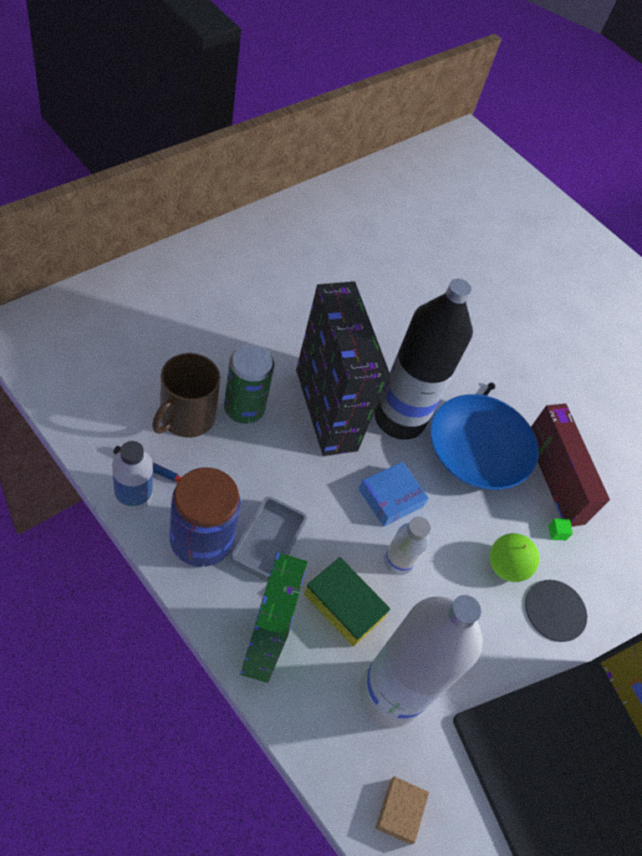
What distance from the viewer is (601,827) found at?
1013 millimetres

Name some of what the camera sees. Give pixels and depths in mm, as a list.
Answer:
- box (393, 493): 1208 mm

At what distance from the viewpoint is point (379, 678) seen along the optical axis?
0.975 meters

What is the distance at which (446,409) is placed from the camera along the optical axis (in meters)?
1.310

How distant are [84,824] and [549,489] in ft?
3.670

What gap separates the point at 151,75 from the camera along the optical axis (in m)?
2.012

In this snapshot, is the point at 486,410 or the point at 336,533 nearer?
the point at 336,533

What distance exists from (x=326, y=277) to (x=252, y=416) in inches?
14.03

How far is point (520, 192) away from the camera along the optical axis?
5.576 ft

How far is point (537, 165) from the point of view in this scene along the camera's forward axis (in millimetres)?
3029

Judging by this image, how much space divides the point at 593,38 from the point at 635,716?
3.406 meters

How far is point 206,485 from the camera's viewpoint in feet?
3.419

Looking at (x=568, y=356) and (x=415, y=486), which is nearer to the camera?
(x=415, y=486)

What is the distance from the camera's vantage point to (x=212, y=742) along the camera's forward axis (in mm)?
1722

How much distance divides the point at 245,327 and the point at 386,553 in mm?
464

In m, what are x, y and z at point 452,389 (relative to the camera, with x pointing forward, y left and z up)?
(1.376, -0.224, 0.066)

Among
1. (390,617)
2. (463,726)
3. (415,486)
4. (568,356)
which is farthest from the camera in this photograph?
(568,356)

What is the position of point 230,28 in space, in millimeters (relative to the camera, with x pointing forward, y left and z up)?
(1806, 202, 893)
